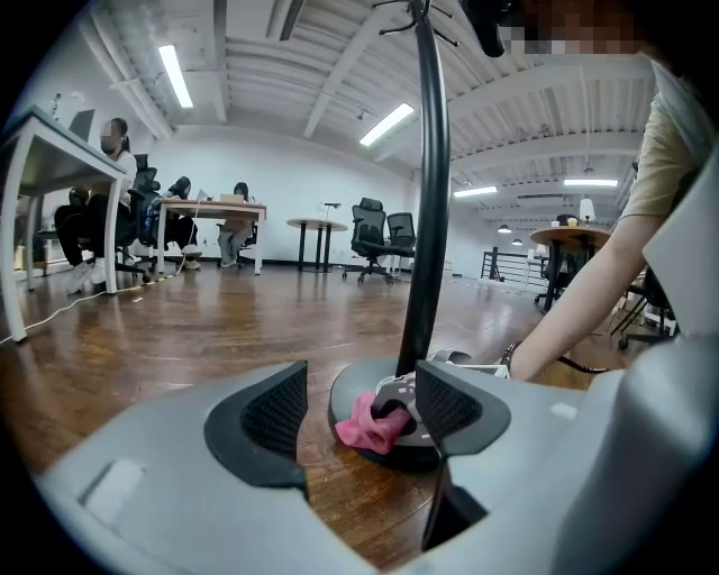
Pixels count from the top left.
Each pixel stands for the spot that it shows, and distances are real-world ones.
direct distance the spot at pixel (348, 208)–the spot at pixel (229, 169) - 2.36 m
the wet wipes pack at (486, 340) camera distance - no wet wipes pack visible
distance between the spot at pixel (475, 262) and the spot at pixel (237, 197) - 7.25 m
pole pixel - (426, 201)
